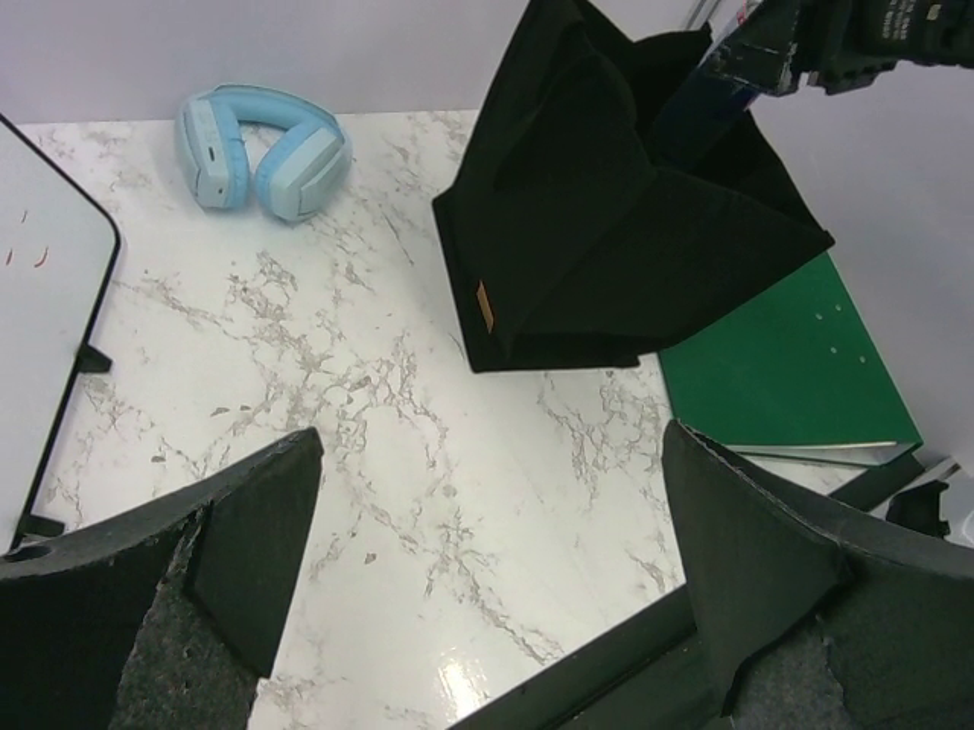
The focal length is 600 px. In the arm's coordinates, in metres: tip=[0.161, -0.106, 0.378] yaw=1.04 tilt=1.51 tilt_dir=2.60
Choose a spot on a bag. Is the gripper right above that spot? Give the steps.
Bag: pixel (589, 254)
Spot straight below the gripper: (339, 677)
Offset right in the picture ≈ 0.135 m
Offset up in the picture ≈ 0.283 m
Picture right, in the arm's axes = (cos(yaw), sin(yaw)) = (cos(1.04), sin(1.04)) = (0.506, 0.862)
Picture up, in the arm's axes = (-sin(yaw), cos(yaw)) = (-0.862, 0.506)
Move = offset right × picture right + offset up × picture up = 0.135 × (0.506, 0.862) + 0.283 × (-0.862, 0.506) = (-0.176, 0.260) m
Target = tip + move = (0.161, -0.106) + (-0.176, 0.260) = (-0.015, 0.154) m
Distance to move = √((-0.176)² + 0.260²) = 0.314 m
Lined up (within 0.02 m)? 0.314 ≥ 0.02, so no
